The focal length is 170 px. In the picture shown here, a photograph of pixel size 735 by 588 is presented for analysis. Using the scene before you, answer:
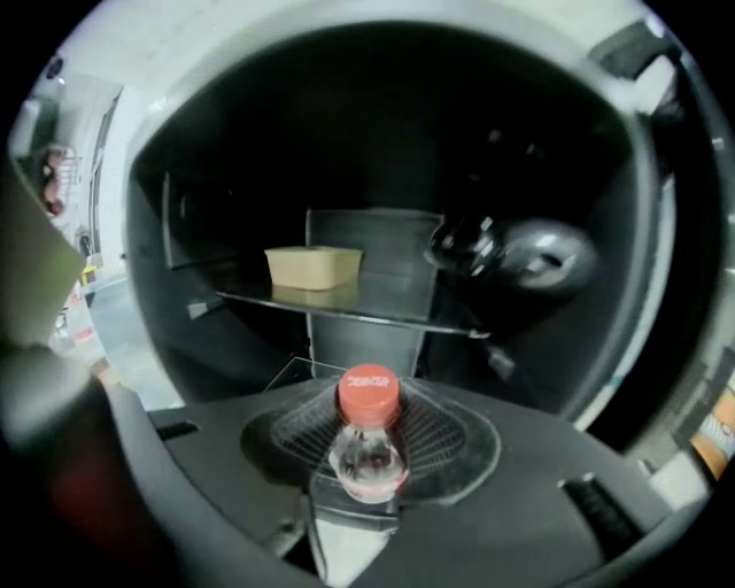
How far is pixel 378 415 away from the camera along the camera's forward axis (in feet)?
0.24

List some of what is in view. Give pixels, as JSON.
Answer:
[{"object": "glass shelf", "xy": [345, 307]}, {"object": "tan box", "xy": [314, 265]}, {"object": "bottle", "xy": [369, 427]}]
